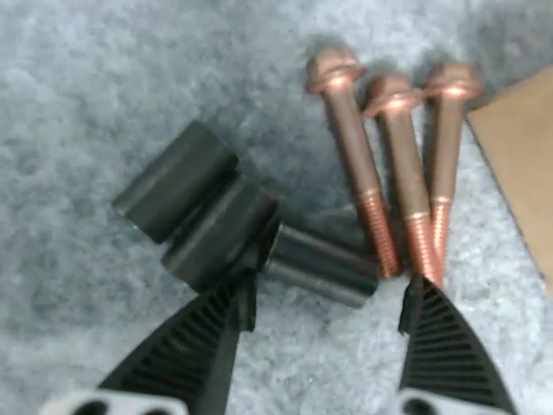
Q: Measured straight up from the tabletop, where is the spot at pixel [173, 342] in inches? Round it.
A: 1 inch
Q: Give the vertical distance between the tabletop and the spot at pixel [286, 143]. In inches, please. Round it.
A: 0 inches
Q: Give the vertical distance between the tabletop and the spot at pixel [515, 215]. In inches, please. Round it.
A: 0 inches
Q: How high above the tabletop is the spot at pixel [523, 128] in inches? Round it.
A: 1 inch
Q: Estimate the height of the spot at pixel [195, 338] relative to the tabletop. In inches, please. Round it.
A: 1 inch
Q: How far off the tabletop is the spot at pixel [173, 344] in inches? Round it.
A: 1 inch
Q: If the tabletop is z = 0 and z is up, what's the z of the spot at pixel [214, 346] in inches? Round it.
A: 1 inch
